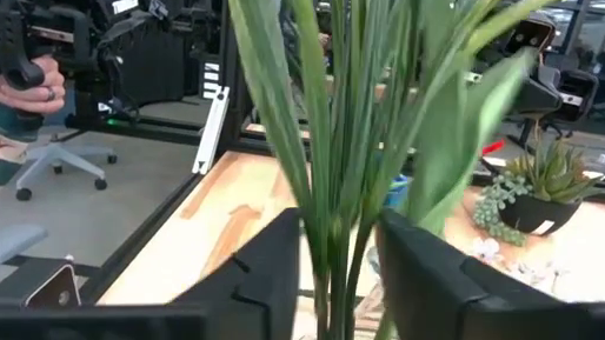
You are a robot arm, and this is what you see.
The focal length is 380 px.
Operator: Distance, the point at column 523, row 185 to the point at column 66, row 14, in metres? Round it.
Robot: It comes to 0.58 metres.
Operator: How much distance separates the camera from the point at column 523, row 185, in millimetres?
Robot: Close to 471 millimetres.
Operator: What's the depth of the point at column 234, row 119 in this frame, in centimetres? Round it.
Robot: About 63 centimetres.
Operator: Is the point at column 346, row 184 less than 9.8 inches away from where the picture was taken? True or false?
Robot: true
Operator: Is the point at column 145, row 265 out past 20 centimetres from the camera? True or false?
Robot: true
